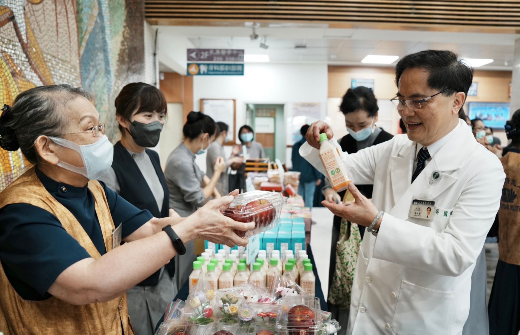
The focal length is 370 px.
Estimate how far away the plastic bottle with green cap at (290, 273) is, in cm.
198.2
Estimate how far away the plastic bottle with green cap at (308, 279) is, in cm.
195.0
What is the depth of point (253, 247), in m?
2.16
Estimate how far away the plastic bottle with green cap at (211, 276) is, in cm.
189.7
